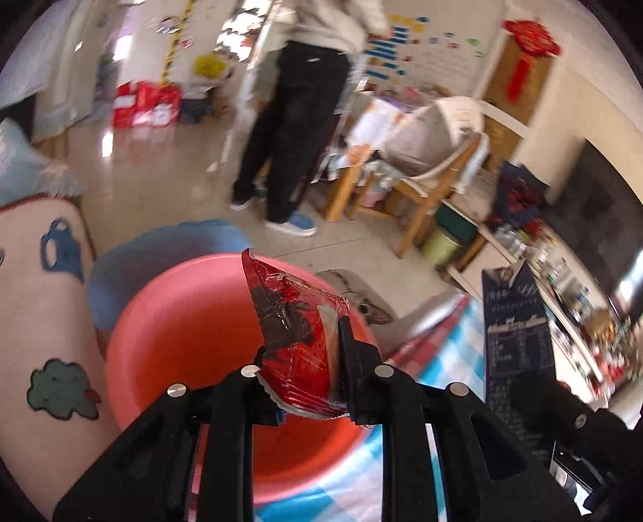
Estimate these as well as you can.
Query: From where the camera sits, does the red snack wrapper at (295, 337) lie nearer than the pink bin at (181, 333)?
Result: yes
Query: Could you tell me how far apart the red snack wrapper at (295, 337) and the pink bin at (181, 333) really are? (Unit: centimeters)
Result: It comes to 18 centimetres.
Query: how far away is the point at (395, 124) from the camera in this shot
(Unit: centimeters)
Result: Estimated at 109 centimetres.
